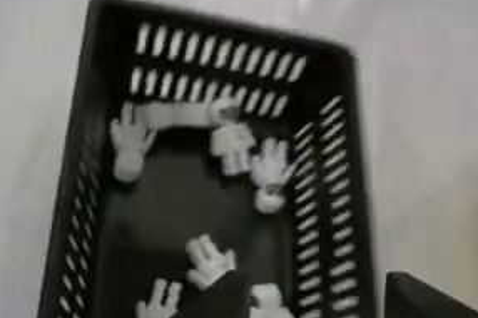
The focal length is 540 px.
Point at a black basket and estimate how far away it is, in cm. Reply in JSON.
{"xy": [162, 54], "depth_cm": 23.3}
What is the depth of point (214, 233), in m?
0.238
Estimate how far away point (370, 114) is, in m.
0.301
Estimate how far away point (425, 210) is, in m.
0.286
